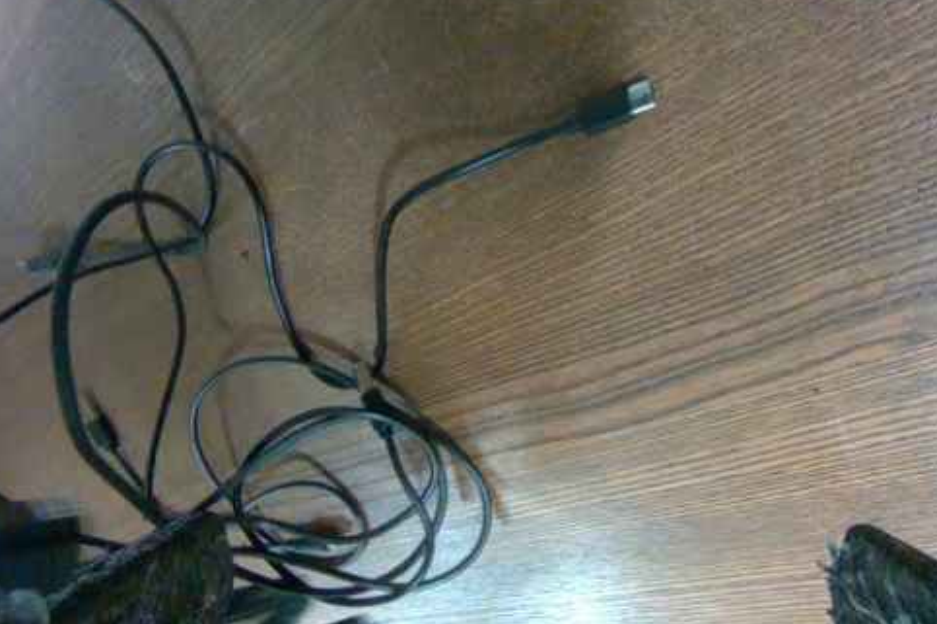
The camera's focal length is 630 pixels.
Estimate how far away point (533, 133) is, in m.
0.205
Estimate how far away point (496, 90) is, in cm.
20.5
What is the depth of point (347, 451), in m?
0.301
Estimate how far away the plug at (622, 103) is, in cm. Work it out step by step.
Actual span: about 2.5 cm
Endpoints: (579, 127), (652, 87)
Span in pixels = sqrt((652 - 579)^2 + (127 - 87)^2) = 83 px
Depth = focal length * actual span / span in pixels = 630 * 2.5 / 83 = 19.0 cm
